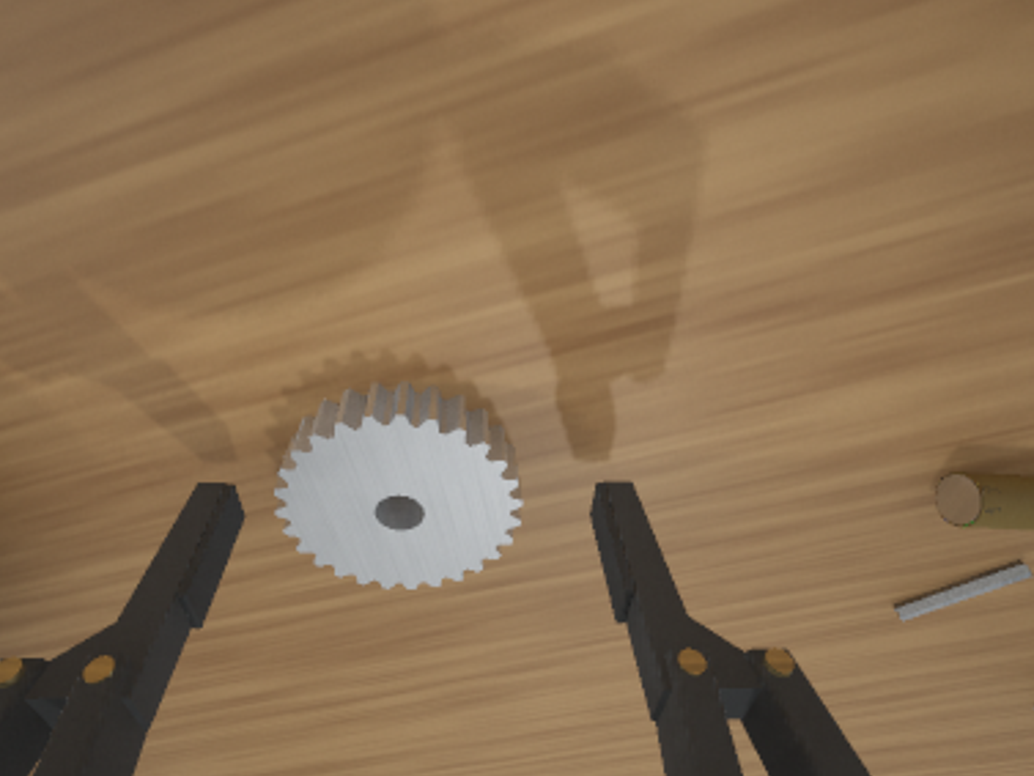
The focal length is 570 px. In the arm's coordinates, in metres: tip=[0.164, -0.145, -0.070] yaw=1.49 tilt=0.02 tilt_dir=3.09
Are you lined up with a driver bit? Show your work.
Driver bit: at (964, 588)
Where the gripper would land: (420, 466)
Error right in the picture ≈ 0.167 m
Error up in the picture ≈ -0.048 m
Picture right, in the arm's axes = (cos(yaw), sin(yaw)) = (cos(1.49), sin(1.49)) = (0.081, 0.997)
Picture up, in the arm's axes = (-sin(yaw), cos(yaw)) = (-0.997, 0.081)
Move = error right × picture right + error up × picture up = 0.167 × (0.081, 0.997) + (-0.048) × (-0.997, 0.081) = (0.061, 0.163) m
Goal = tip + move = (0.164, -0.145) + (0.061, 0.163) = (0.225, 0.018) m
Distance to move = √(0.061² + 0.163²) = 0.174 m
Lined up (within 0.02 m)? 0.174 ≥ 0.02, so no
